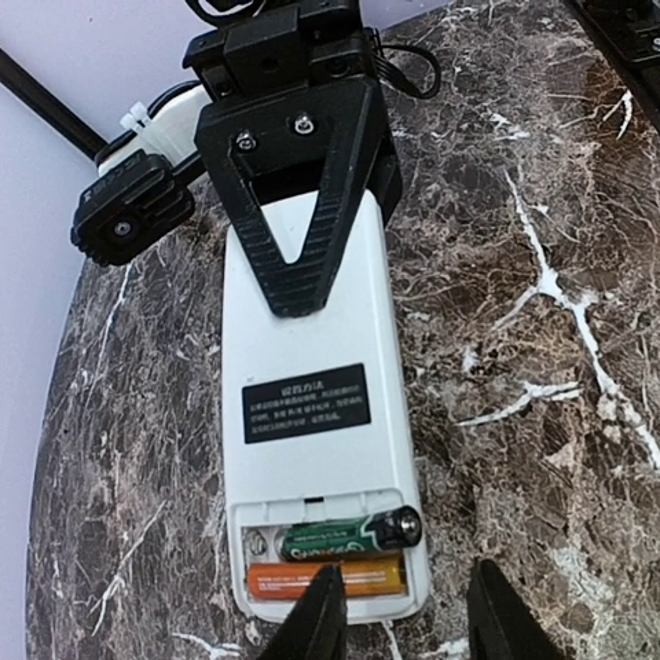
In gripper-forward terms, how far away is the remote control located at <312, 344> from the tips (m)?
Around 0.054 metres forward.
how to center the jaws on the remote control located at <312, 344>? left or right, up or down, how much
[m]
Just 0.026 metres left and 0.031 metres up.
